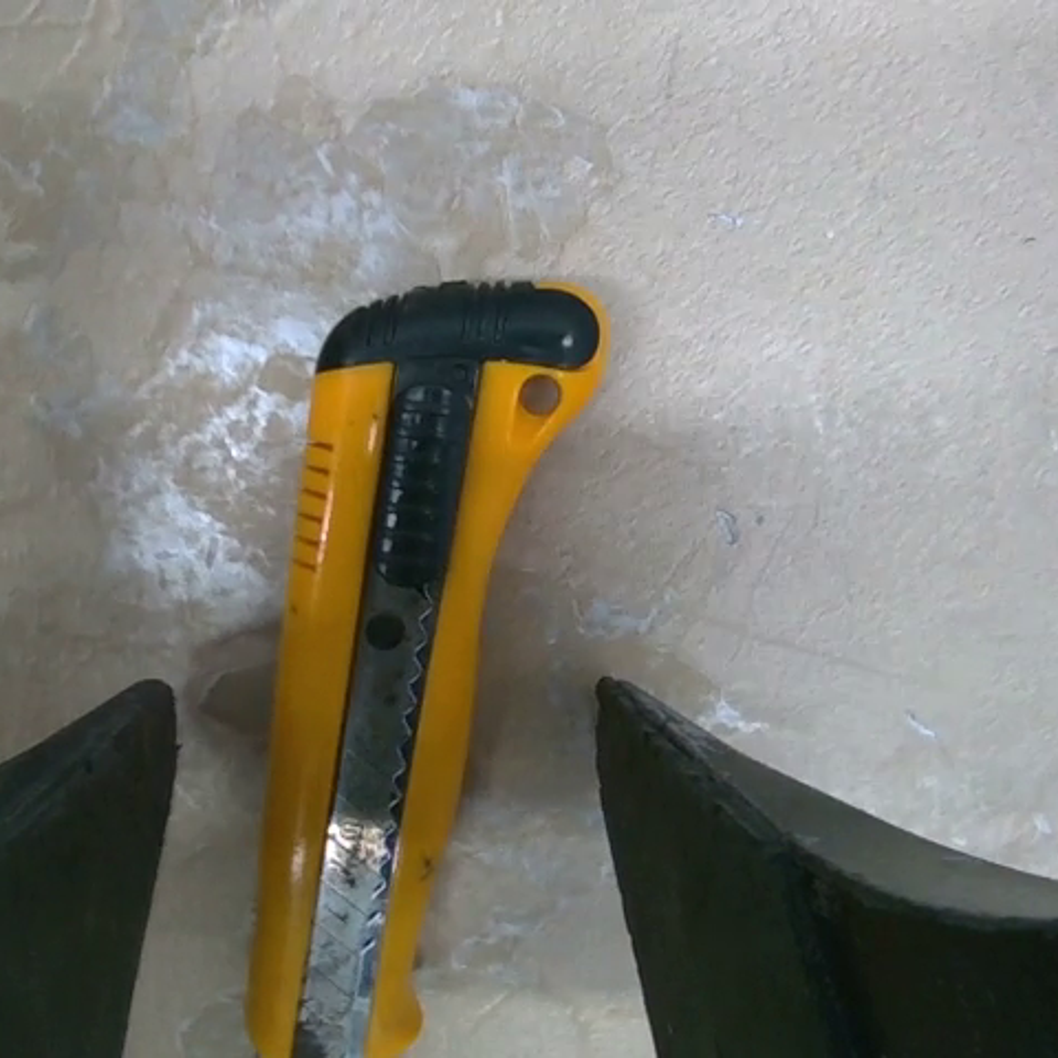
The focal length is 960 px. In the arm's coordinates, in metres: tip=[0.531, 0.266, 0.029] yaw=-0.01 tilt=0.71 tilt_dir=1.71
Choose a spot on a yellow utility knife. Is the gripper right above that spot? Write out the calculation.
Yellow utility knife: at (461, 362)
Where the gripper would land: (386, 711)
Error right in the picture ≈ 0.011 m
Error up in the picture ≈ 0.052 m
Picture right, in the arm's axes = (cos(yaw), sin(yaw)) = (cos(-0.01), sin(-0.01)) = (1.000, -0.010)
Picture up, in the arm's axes = (-sin(yaw), cos(yaw)) = (0.010, 1.000)
Move = error right × picture right + error up × picture up = 0.011 × (1.000, -0.010) + 0.052 × (0.010, 1.000) = (0.012, 0.052) m
New position = tip + move = (0.531, 0.266) + (0.012, 0.052) = (0.543, 0.318) m
Distance to move = √(0.012² + 0.052²) = 0.053 m
Lined up (within 0.02 m)? 0.053 ≥ 0.02, so no
